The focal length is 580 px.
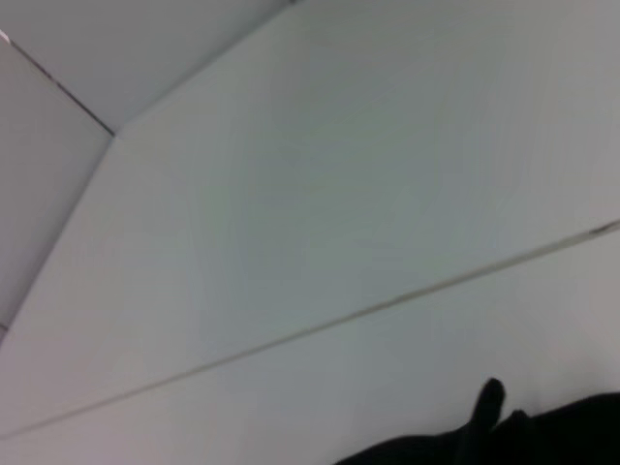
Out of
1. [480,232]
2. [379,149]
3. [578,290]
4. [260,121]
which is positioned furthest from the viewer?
[260,121]

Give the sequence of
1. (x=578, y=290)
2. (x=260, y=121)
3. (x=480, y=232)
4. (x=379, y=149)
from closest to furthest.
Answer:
(x=578, y=290) → (x=480, y=232) → (x=379, y=149) → (x=260, y=121)

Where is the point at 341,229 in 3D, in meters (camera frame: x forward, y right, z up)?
(0.427, 0.019, 0.004)

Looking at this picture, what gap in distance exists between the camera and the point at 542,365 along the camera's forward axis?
263mm

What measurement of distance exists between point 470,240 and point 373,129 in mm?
179

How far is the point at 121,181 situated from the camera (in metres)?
0.830

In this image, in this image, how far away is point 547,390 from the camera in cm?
25.5

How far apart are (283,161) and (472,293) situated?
28.5 centimetres

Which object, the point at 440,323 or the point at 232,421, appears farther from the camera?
the point at 232,421

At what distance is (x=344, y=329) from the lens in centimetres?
35.8

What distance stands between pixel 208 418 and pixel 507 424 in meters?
0.209

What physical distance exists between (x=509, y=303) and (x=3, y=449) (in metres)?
0.492

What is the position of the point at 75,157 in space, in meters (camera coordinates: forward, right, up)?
(0.917, -0.373, 0.120)

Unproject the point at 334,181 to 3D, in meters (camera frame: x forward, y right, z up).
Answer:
(0.474, 0.015, 0.043)

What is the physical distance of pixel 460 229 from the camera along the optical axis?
1.146ft

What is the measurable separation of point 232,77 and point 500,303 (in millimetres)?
597

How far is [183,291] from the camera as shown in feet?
1.709

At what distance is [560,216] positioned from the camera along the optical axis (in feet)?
1.016

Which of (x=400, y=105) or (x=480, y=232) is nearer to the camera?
(x=480, y=232)

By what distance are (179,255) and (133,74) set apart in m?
0.452

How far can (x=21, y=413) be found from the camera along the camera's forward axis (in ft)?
1.880

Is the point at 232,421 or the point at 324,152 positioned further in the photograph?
the point at 324,152

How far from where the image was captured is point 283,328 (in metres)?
0.397
